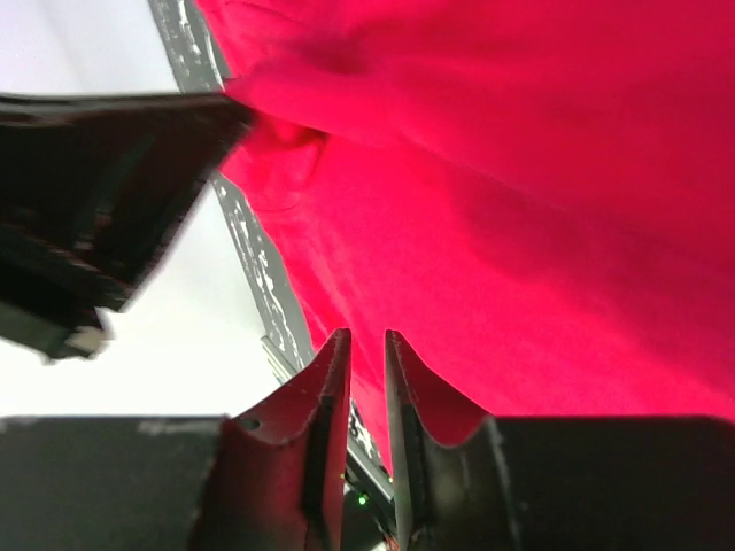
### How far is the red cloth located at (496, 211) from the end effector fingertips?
It measures 6.1 centimetres.

